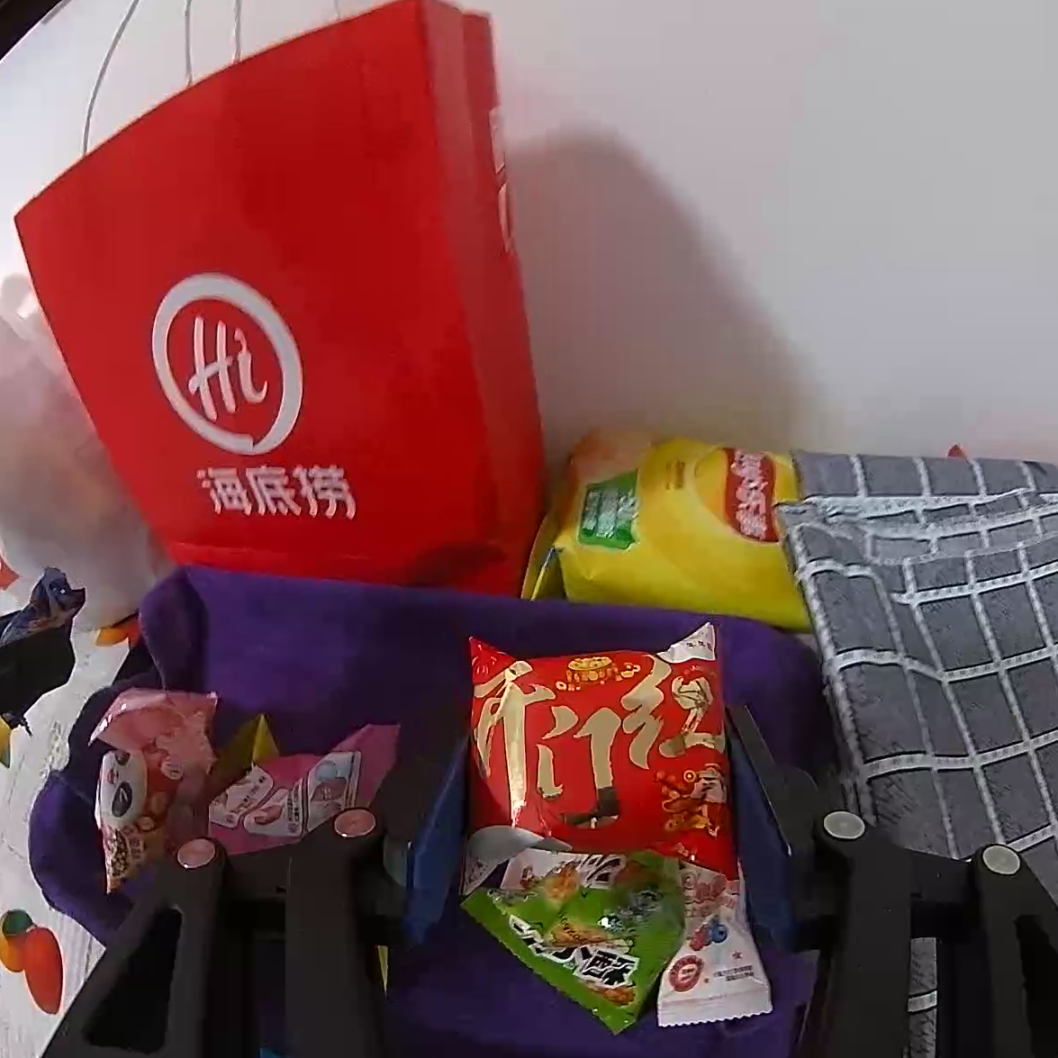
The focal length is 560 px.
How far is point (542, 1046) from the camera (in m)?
0.144
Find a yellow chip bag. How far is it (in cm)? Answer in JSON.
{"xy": [650, 522], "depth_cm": 26.3}
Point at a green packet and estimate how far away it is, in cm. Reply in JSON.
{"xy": [595, 925], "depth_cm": 13.5}
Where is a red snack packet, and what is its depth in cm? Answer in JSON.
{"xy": [595, 754], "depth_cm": 9.5}
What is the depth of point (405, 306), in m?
0.155
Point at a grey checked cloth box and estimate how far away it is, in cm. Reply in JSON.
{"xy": [960, 587], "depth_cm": 23.7}
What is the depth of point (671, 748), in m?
0.096
